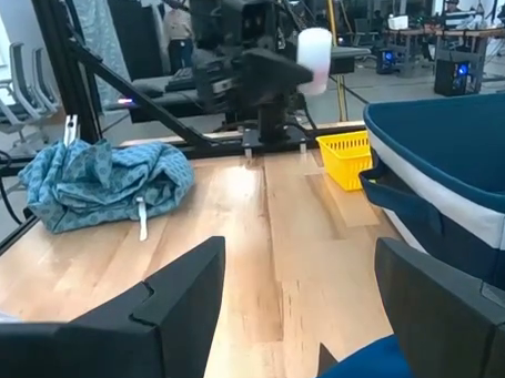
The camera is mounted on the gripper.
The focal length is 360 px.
<question>from the fingertips, is the dark blue cloth at (375,367) under 6 in away
True or false?</question>
<answer>true</answer>
